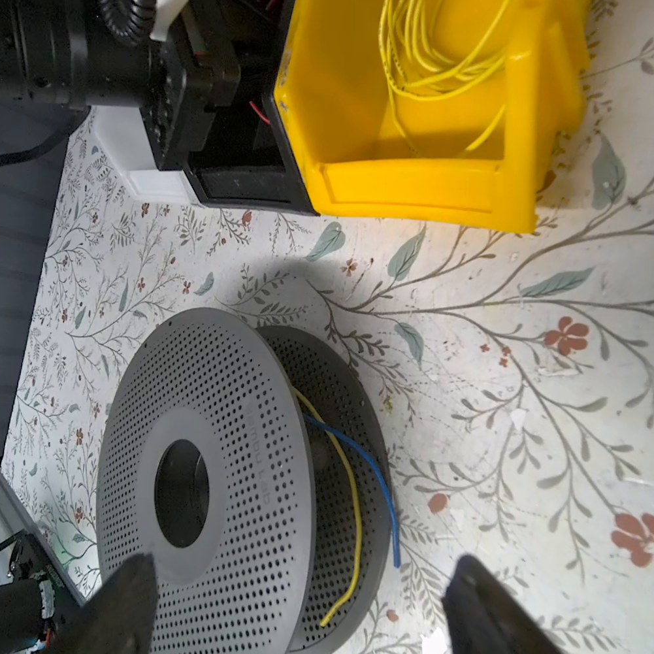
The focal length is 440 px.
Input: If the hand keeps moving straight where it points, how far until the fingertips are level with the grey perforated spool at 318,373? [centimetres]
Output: 17.4
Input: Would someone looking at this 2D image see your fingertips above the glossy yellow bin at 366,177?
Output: no
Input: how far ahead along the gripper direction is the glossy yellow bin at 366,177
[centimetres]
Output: 16.7
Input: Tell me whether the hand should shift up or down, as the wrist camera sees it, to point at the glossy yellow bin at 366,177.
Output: up
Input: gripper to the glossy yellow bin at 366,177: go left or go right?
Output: right
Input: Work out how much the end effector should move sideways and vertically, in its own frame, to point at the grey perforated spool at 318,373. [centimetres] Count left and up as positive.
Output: -1.3, -6.0
